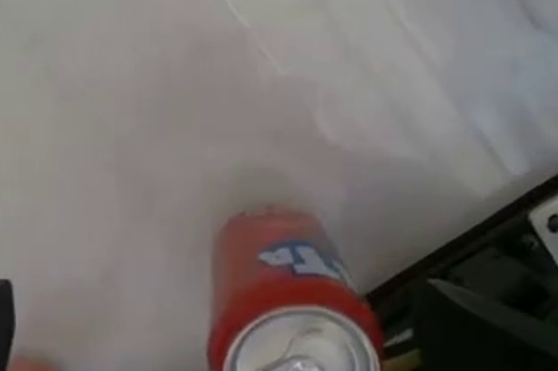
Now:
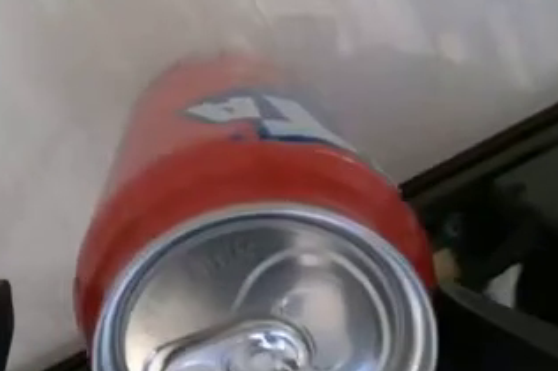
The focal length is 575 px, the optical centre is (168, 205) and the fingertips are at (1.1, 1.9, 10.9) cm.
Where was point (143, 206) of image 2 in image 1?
[240, 312]
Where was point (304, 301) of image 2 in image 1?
[318, 349]
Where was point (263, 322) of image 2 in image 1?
[300, 358]
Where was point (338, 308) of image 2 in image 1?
[334, 352]
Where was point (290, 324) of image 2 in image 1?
[312, 359]
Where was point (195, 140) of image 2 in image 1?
[262, 277]
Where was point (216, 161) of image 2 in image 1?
[272, 289]
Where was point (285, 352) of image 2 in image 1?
out of view
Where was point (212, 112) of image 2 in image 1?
[269, 258]
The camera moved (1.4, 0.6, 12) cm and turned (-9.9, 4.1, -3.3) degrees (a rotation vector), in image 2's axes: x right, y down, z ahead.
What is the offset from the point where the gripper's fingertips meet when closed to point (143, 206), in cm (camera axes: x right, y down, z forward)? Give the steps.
In image 1: (240, 312)
Lens distortion: small
With the camera's turn undone = (240, 312) rotated by (9.9, -4.1, 3.3) degrees = (194, 214)
Disparity in x = 194 - 143 = 51 px
Pixels from centre = 194 - 168 = 26 px
Depth = (focal length · move right - pixels from centre · move ahead) / disparity = (575 · 1.4 - 26 · 12) / 51 = (805 - 312) / 51 = 493 / 51 = 9.7 cm
Right of the camera = (x - centre x) · depth / focal length = (143 - 168) · 9.7 / 575 = -0.4 cm
Down from the camera = (y - centre y) · depth / focal length = (206 - 205) · 9.7 / 575 = 0.0 cm
Offset = (right, down, depth) - fingertips = (-0.4, 0.0, 9.7) - (1.1, 1.9, 10.9) = (-1.5, -1.9, -1.2) cm
Would closing now pinch that exact spot? no
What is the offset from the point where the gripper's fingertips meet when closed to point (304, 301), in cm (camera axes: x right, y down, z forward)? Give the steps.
In image 1: (318, 349)
Lens distortion: too large to triangulate
Depth by eye ≈ 9.0 cm
Right of the camera = (x - centre x) · depth / focal length = (304 - 168) · 9.0 / 575 = 2.1 cm
Down from the camera = (y - centre y) · depth / focal length = (301 - 205) · 9.0 / 575 = 1.5 cm
Offset = (right, down, depth) - fingertips = (2.1, 1.5, 9.0) - (1.1, 1.9, 10.9) = (1.0, -0.4, -1.9) cm
Would closing now pinch that exact spot? maybe
